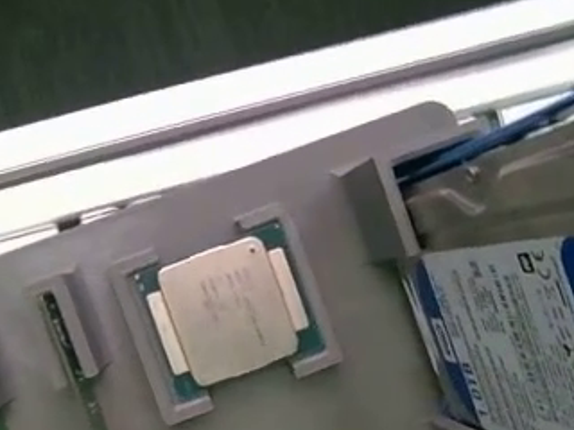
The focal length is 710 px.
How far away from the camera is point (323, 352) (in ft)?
0.79

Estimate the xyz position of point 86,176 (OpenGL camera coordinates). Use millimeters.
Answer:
(-73, 14, -255)

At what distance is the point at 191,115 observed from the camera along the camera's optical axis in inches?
10.26

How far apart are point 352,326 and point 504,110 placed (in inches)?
4.01

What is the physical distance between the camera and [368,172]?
9.07 inches

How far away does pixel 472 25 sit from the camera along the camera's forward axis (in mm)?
282

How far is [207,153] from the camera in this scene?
0.26m

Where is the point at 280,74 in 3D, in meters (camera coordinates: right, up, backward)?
(-0.003, 0.051, -0.268)

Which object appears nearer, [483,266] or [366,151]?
[483,266]

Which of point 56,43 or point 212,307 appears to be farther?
point 56,43

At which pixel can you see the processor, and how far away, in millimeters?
(226,312), 234 millimeters

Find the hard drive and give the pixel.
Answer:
[567, 359]

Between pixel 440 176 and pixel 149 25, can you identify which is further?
pixel 149 25

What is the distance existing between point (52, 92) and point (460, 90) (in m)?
0.92

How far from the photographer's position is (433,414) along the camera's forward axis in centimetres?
25.7

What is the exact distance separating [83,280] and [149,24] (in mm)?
948

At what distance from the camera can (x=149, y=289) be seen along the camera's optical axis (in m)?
0.23

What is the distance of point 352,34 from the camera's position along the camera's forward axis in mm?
1178

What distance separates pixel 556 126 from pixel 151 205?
14.3cm
